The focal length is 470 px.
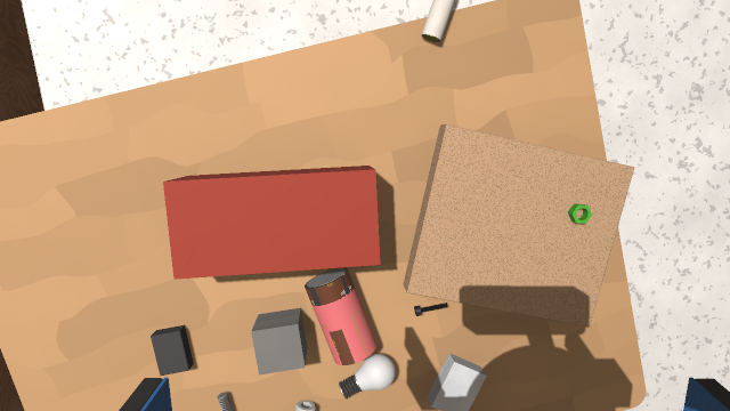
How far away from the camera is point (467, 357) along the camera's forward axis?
36.8 centimetres

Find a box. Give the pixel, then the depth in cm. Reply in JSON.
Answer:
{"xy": [514, 226], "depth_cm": 33.5}

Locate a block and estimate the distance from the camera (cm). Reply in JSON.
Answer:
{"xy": [273, 222], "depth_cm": 29.1}

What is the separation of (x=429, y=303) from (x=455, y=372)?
0.055 meters

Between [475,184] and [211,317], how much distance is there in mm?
216

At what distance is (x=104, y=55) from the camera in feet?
1.048

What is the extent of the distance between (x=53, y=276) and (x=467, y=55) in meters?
0.337

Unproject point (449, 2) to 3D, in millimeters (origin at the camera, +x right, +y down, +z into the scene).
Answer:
(58, -137, 318)

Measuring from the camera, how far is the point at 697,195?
36.5 cm

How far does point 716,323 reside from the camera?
1.249 feet

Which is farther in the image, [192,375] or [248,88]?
[192,375]

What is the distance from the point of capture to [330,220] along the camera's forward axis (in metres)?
0.294

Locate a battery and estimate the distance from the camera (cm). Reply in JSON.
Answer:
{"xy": [341, 316], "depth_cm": 32.2}

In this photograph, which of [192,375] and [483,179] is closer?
[483,179]

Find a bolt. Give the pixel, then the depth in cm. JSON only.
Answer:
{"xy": [429, 308], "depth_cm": 35.5}

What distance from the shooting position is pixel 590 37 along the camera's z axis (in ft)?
1.122

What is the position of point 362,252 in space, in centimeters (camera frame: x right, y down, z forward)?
(-0.2, 3.0, 29.8)

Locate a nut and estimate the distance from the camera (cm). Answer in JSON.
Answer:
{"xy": [583, 217], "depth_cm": 33.5}

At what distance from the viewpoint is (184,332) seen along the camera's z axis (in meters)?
0.344

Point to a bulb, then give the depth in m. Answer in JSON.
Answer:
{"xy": [370, 376], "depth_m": 0.339}

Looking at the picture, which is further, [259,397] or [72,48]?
[259,397]

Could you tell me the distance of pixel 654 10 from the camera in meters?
0.343

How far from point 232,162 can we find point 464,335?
0.219 meters
